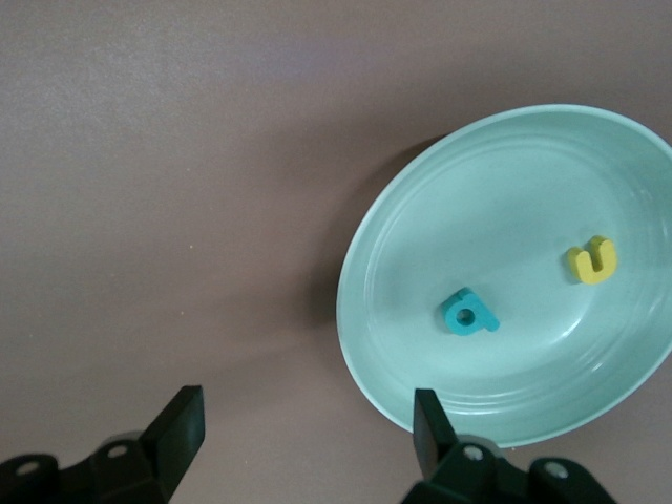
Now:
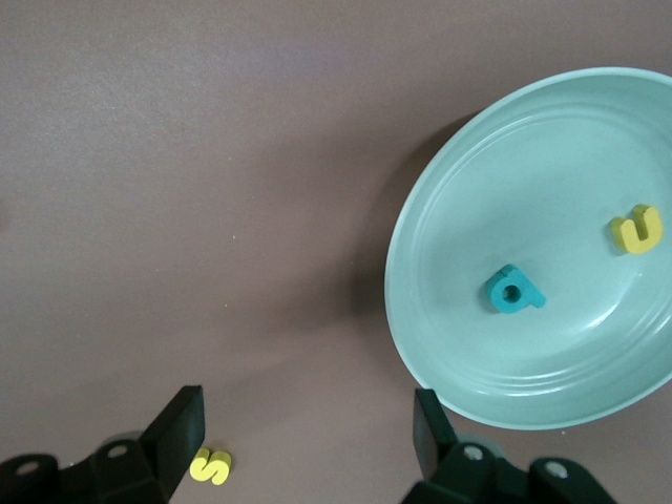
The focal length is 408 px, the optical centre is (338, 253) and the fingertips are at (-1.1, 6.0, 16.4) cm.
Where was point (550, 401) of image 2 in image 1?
[500, 420]
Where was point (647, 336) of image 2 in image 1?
[598, 362]
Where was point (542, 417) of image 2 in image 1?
[490, 436]
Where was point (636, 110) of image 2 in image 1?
[597, 146]
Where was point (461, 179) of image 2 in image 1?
[422, 201]
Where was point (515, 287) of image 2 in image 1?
[469, 310]
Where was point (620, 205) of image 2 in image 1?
[578, 235]
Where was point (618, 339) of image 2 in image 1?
[570, 364]
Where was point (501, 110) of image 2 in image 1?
[468, 136]
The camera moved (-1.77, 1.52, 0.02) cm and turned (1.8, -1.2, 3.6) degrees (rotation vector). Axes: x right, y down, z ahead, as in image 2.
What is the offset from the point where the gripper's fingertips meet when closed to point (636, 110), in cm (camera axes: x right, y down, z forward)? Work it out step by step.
Same point in image 1: (597, 146)
Lens distortion: small
Without the rotation = (597, 146) rotated by (-1.8, 1.2, -3.6) degrees = (600, 142)
Parallax in x = 600 - 636 = -36 px
Pixels from centre = 600 - 338 = 262 px
Depth = (focal length * move right - pixels from centre * move ahead) / parallax = (408 * (-1.77) - 262 * 0.02) / (-36) = (-722.16 - 5.24) / (-36) = -727.4 / (-36) = 20.2 cm
Right of the camera ≈ 15.0 cm
Down from the camera ≈ -7.2 cm
From the fingertips = (right, down, depth) - fingertips = (15.0, -7.2, 20.2) - (-1.1, 6.0, 16.4) = (16.1, -13.2, 3.8) cm
Between the fingers? no
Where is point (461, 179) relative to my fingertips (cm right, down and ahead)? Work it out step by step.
Same point in image 1: (422, 201)
Lens distortion: small
Without the rotation = (422, 201) rotated by (-1.8, 1.2, -3.6) degrees = (428, 208)
Parallax in x = 428 - 461 = -33 px
Pixels from centre = 428 - 338 = 90 px
Depth = (focal length * move right - pixels from centre * move ahead) / parallax = (408 * (-1.77) - 90 * 0.02) / (-33) = (-722.16 - 1.8) / (-33) = -723.96 / (-33) = 21.9 cm
Right of the camera = (x - centre x) * depth / focal length = (461 - 338) * 21.9 / 408 = 6.6 cm
Down from the camera = (y - centre y) * depth / focal length = (179 - 253) * 21.9 / 408 = -4.0 cm
From the fingertips = (right, down, depth) - fingertips = (6.6, -4.0, 21.9) - (-1.1, 6.0, 16.4) = (7.7, -10.0, 5.5) cm
Between the fingers? no
